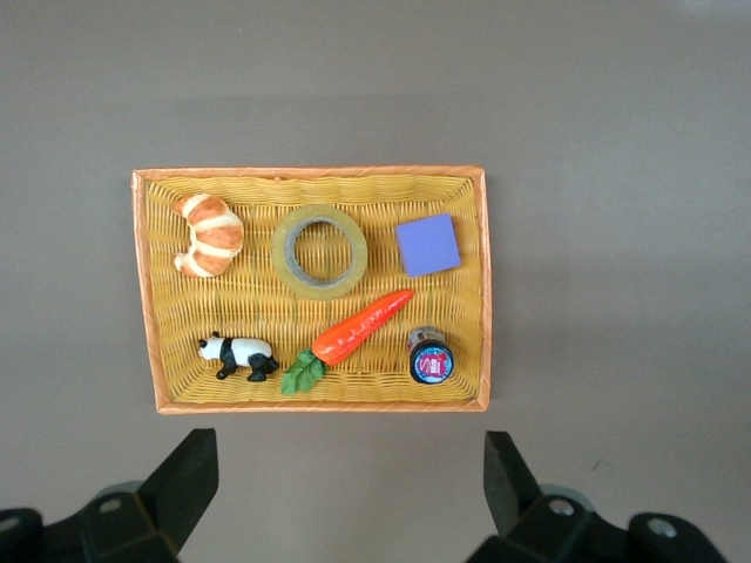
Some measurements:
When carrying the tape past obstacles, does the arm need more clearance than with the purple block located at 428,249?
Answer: yes
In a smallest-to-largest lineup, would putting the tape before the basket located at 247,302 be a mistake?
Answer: no
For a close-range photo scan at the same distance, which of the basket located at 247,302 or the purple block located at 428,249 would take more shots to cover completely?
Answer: the basket
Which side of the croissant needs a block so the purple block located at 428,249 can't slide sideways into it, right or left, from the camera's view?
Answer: right
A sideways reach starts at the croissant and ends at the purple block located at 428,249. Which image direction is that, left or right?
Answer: right
